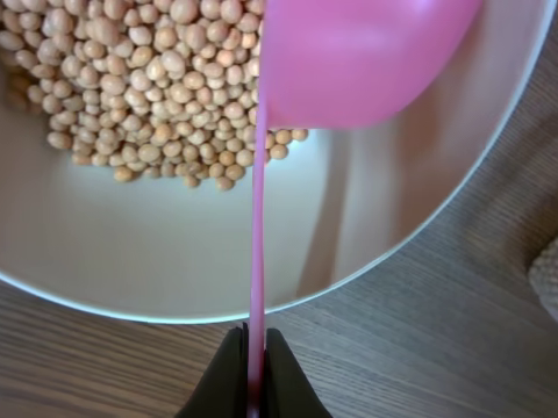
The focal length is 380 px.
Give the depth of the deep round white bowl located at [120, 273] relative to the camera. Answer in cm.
Roughly 12.2 centimetres.
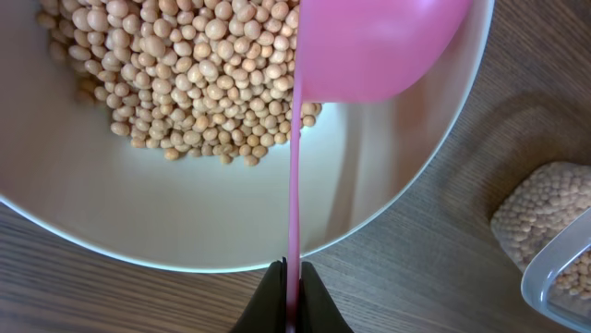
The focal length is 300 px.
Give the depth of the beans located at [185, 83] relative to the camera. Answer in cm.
Roughly 12.8 centimetres.
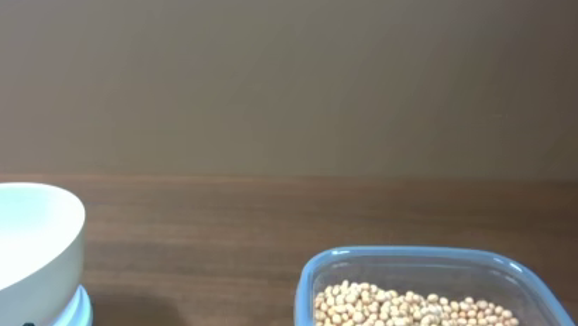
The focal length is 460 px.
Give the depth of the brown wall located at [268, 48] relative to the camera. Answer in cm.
Roughly 57.5 centimetres.
